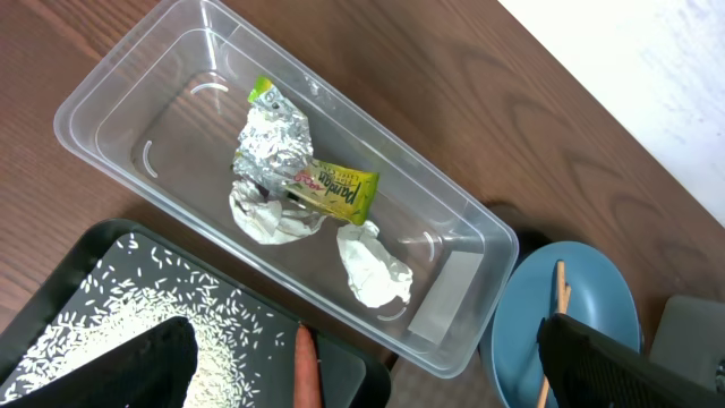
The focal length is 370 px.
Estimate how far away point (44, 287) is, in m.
0.27
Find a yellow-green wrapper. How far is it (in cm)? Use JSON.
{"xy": [338, 188], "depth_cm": 32.2}
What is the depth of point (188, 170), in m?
0.32
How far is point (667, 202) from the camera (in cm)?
52.6
